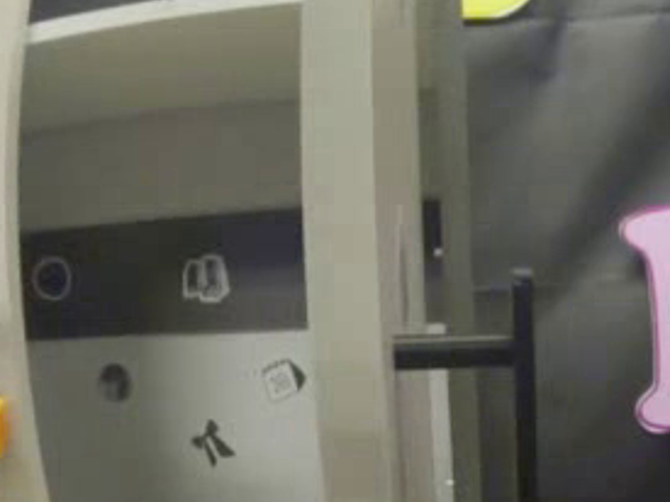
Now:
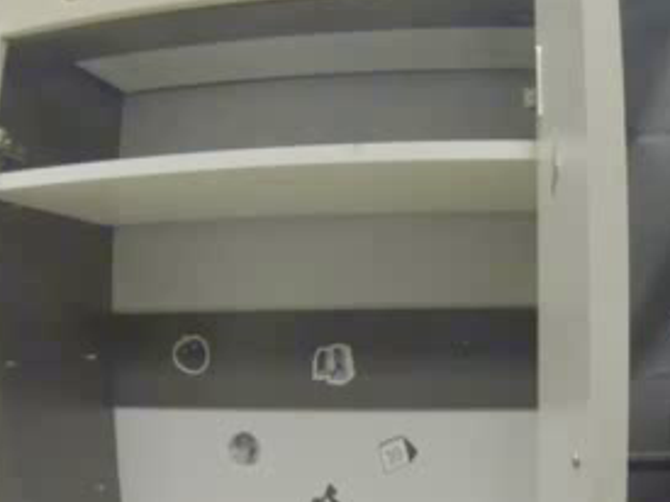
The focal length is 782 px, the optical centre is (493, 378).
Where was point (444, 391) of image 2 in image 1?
hidden
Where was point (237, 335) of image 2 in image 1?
[103, 256]
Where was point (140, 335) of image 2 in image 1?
hidden
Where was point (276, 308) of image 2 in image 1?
[140, 221]
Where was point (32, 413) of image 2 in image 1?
out of view
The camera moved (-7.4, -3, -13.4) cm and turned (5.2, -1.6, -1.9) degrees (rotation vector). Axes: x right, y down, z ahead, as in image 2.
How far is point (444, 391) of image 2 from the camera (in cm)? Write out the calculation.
Same point in image 1: hidden, so can't triangulate
Estimated depth ≈ 87.7 cm
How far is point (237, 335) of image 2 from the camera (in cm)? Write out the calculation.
Same point in image 1: (103, 256)
Lens distortion: too large to triangulate
Estimated depth ≈ 86.6 cm
